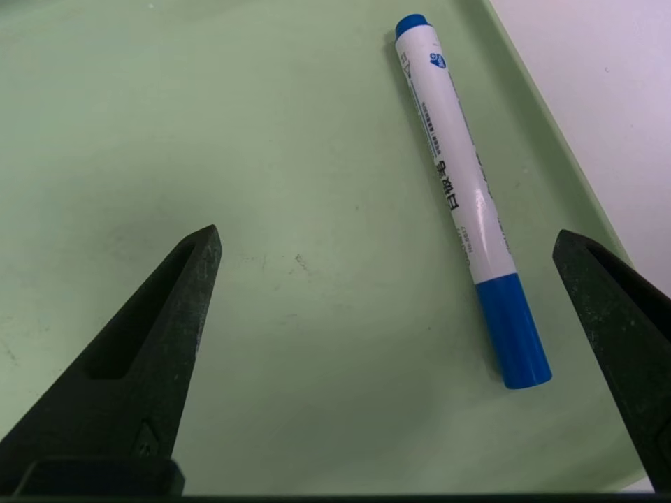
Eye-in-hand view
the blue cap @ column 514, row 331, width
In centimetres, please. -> 1.6 centimetres.
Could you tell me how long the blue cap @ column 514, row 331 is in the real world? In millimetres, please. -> 38 millimetres.
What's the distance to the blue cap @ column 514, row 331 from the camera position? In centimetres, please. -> 15.4 centimetres.
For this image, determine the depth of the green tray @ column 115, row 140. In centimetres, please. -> 18.0 centimetres.
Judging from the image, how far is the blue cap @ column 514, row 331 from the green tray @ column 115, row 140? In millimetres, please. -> 169 millimetres.
